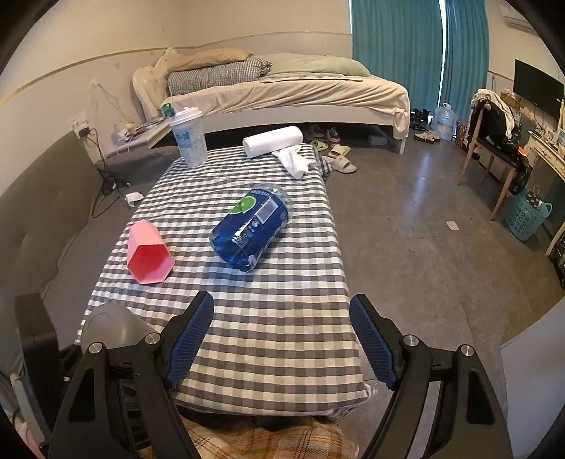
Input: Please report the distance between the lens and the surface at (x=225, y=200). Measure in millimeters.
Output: The z-distance from the camera to the surface at (x=225, y=200) is 385 mm.
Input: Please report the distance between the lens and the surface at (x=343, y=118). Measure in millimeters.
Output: The z-distance from the camera to the surface at (x=343, y=118) is 1387 mm.
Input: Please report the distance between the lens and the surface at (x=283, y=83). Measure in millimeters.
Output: The z-distance from the camera to the surface at (x=283, y=83) is 1244 mm.
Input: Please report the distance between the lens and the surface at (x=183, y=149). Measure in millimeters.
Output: The z-distance from the camera to the surface at (x=183, y=149) is 467 mm.
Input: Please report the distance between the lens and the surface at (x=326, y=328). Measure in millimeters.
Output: The z-distance from the camera to the surface at (x=326, y=328) is 212 mm.
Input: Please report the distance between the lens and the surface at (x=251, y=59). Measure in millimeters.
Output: The z-distance from the camera to the surface at (x=251, y=59) is 1324 mm.
